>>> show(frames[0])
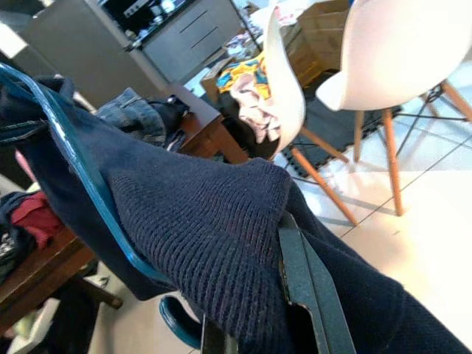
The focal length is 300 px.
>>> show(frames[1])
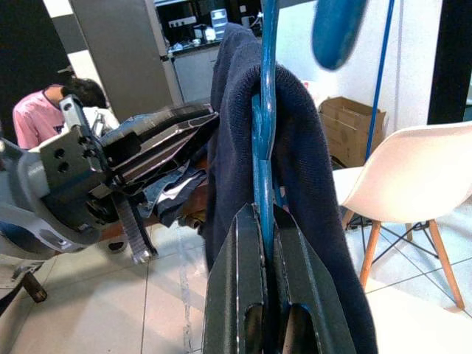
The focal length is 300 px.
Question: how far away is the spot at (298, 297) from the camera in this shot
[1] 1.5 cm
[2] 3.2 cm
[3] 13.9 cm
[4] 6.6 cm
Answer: 4

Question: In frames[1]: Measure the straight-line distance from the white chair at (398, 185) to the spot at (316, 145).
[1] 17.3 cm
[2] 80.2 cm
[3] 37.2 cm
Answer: 2

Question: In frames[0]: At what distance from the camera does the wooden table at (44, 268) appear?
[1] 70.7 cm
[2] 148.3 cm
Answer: 1

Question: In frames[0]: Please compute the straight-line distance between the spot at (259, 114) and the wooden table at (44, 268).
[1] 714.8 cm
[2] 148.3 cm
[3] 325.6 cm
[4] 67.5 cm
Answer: 4

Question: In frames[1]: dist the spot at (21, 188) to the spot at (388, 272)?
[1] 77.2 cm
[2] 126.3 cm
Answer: 2

